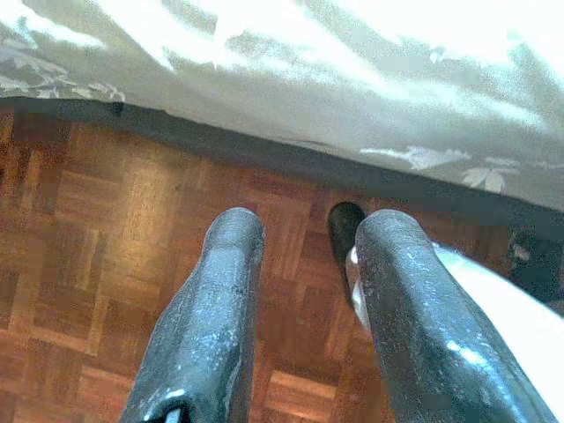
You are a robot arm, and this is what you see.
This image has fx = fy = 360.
Question: Is the point at (195, 100) located more distant from the camera compared to the parquet floor @ (106, 264)? Write 1 for yes and 0 for no.
Answer: 0

Question: Using depth, how far is the point at (112, 93) from the parquet floor @ (106, 264)? [cm]
Answer: about 48.2 cm

Question: Work out how far the point at (337, 217) is from the camera's viewpoint. [cm]
Answer: about 63.3 cm

Question: How far is the point at (101, 232) from where the picture was taken? [cm]
Answer: about 70.9 cm

Question: Say which is more distant from the camera: the point at (322, 140) or the point at (346, 322).
Answer: the point at (346, 322)

